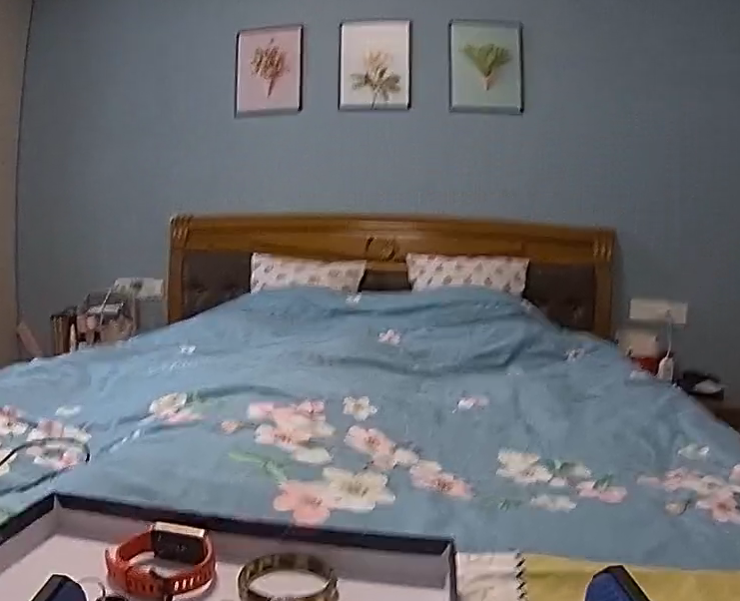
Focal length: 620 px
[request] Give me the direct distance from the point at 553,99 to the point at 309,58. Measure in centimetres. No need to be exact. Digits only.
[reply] 102
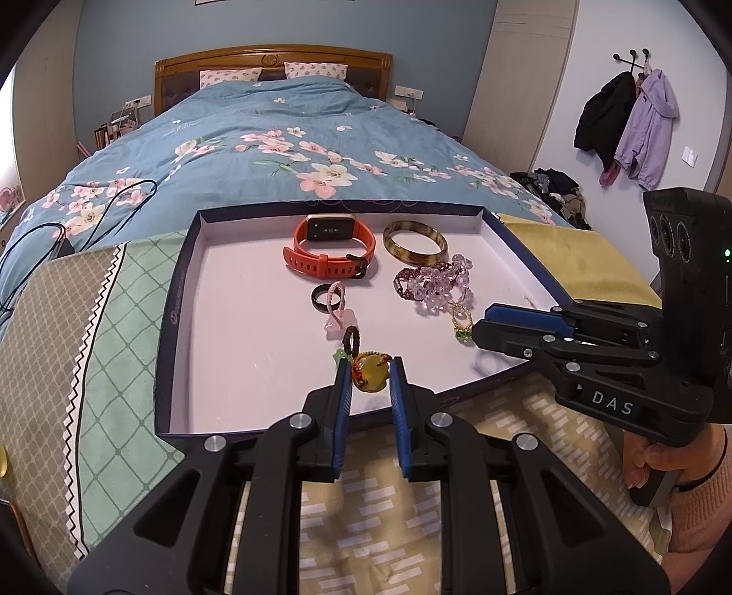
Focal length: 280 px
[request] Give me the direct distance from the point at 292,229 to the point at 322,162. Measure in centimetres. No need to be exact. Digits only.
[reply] 37
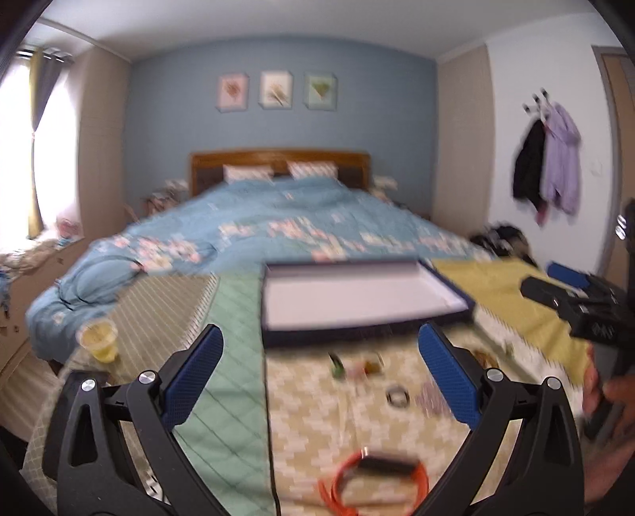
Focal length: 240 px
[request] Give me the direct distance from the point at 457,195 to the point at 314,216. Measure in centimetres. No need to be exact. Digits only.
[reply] 178
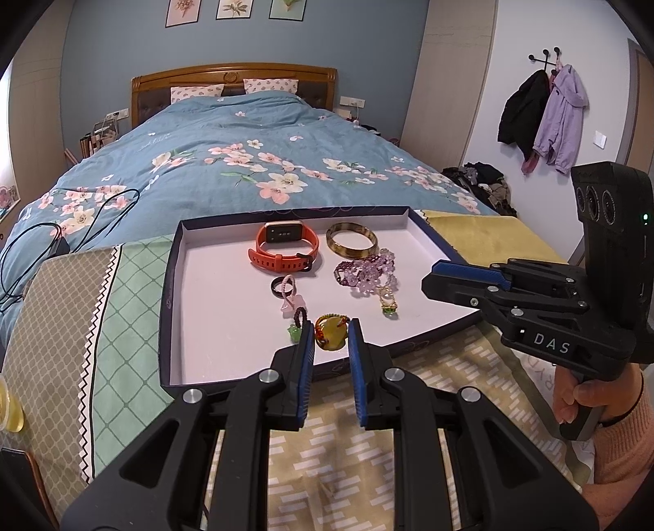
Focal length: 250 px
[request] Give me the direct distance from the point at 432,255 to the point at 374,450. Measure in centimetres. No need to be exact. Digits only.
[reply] 24
